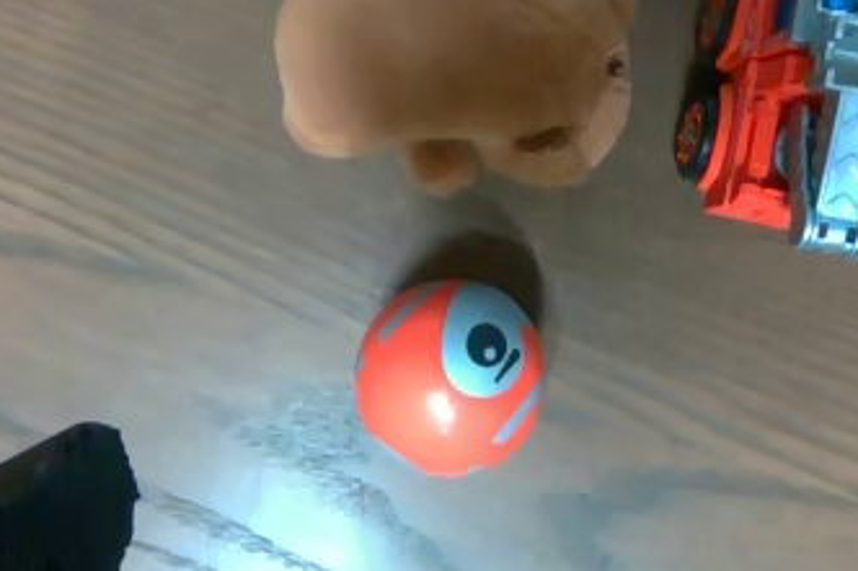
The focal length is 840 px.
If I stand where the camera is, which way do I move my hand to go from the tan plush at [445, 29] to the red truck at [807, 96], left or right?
right
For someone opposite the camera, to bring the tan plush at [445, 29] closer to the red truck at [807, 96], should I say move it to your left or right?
left
